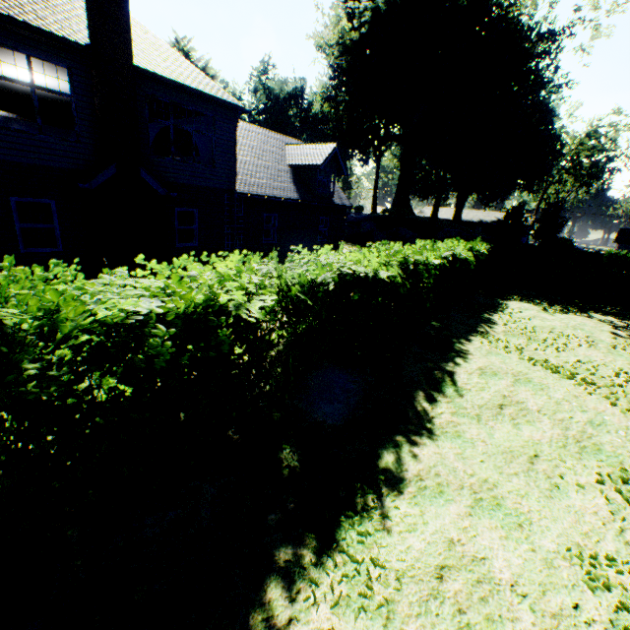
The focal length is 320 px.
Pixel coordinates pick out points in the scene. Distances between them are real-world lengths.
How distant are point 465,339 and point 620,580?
645 cm

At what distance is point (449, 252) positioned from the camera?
12156mm

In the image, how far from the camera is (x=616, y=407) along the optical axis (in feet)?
21.1

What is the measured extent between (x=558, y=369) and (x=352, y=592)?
316 inches

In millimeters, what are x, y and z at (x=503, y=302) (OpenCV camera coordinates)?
(8556, -558, 14297)

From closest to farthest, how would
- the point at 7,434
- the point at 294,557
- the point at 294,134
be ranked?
1. the point at 7,434
2. the point at 294,557
3. the point at 294,134

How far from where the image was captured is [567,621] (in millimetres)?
2936

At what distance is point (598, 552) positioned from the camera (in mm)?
3672

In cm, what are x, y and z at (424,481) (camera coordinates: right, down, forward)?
(155, 236, 446)

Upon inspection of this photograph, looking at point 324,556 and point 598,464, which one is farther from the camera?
point 598,464

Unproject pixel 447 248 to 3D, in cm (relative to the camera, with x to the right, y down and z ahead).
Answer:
(468, -235, 1113)

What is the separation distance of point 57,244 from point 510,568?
13489 mm

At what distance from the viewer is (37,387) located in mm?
2637

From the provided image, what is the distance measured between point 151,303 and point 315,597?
3257 mm

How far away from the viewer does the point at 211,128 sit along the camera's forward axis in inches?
586

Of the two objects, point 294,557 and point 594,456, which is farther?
point 594,456

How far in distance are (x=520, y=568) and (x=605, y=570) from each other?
998mm

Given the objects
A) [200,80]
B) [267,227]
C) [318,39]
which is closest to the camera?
[200,80]

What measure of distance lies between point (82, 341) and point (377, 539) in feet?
12.3

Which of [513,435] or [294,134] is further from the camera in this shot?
[294,134]

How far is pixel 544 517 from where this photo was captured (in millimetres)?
4066

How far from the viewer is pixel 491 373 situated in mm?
7328

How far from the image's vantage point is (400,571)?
3.32 meters
